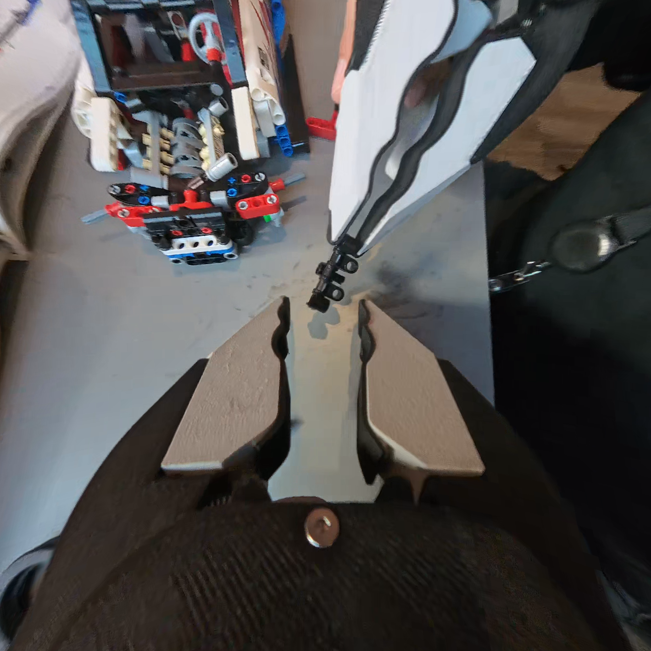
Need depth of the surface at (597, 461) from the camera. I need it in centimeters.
16.7 centimeters
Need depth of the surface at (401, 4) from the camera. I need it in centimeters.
10.0 centimeters
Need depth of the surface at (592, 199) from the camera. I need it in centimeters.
17.6 centimeters
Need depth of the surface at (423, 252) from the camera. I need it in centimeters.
18.5 centimeters
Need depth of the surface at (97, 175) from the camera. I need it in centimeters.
19.1 centimeters
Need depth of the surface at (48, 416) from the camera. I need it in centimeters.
15.4 centimeters
